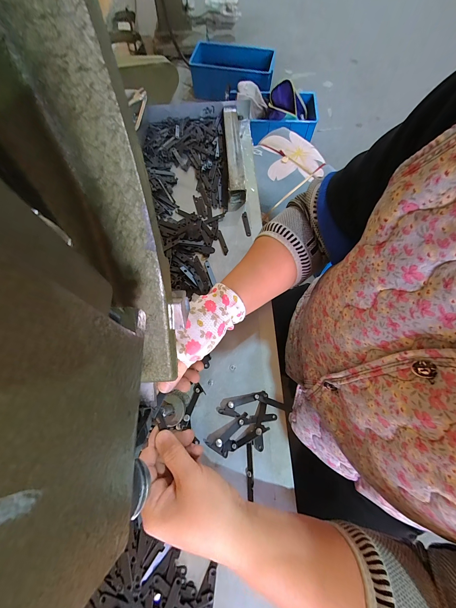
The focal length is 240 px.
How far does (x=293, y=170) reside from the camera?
82.6 centimetres

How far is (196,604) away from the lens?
9.95 inches

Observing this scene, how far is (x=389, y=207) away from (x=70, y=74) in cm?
21.4

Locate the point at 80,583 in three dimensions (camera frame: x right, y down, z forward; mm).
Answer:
(-38, 73, 62)

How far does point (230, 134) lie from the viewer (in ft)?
1.599

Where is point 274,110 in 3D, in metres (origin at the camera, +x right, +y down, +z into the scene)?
(0.281, -1.164, 1.440)

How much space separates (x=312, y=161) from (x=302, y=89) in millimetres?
1568

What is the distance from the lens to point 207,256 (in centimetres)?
41.3

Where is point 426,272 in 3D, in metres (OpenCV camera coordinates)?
(0.150, -0.024, 0.180)

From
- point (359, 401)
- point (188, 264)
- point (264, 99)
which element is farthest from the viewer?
point (264, 99)

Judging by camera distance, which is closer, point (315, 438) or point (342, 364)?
point (342, 364)

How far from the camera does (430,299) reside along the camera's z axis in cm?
18.0

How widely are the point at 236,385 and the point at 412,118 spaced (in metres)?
0.332

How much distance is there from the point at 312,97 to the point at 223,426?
2.080m

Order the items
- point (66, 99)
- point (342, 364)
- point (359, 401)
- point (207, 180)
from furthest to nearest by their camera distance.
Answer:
point (207, 180) → point (342, 364) → point (359, 401) → point (66, 99)

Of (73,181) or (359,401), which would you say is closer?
(73,181)

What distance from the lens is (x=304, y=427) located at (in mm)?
420

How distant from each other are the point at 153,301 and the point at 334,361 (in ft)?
0.750

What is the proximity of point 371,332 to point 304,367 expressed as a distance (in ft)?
0.429

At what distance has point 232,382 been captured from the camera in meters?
0.335

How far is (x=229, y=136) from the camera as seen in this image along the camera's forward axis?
486 mm

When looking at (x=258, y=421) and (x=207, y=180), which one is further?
(x=207, y=180)

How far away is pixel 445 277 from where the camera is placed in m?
0.171
